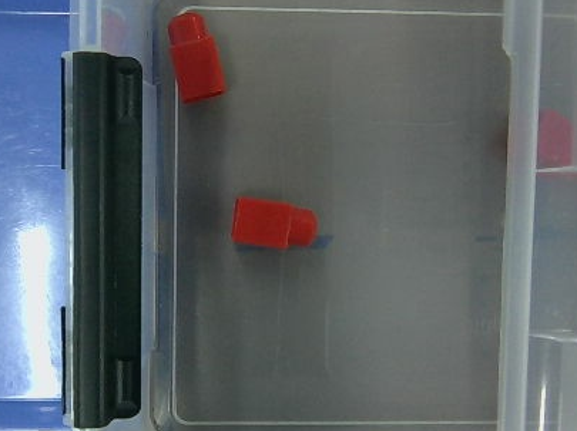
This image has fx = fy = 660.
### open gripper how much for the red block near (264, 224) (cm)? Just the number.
3.1

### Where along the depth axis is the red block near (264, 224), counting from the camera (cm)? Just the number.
44.7

